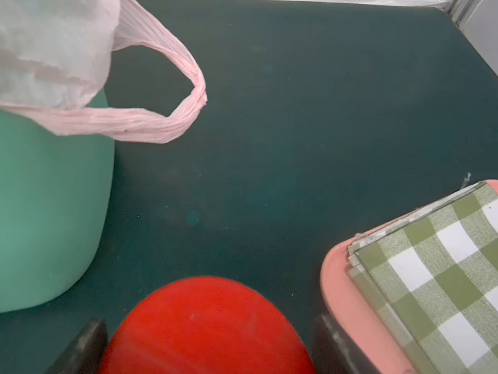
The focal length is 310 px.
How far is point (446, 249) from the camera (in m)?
0.25
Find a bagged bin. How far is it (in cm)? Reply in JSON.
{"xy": [20, 38], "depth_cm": 10.0}
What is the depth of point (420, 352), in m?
0.21
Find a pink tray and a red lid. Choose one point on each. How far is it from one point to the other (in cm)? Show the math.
Pink tray: at (348, 306), depth ~ 22.5 cm
Red lid: at (206, 372), depth ~ 7.7 cm
Difference in the image plane ~ 11.6 cm
Depth difference = 22.5 - 7.7 = 14.8 cm
Distance = sqrt(difference in the image plane**2 + depth difference**2) = sqrt(11.6**2 + 14.8**2) = 18.8 cm
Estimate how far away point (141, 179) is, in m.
0.29
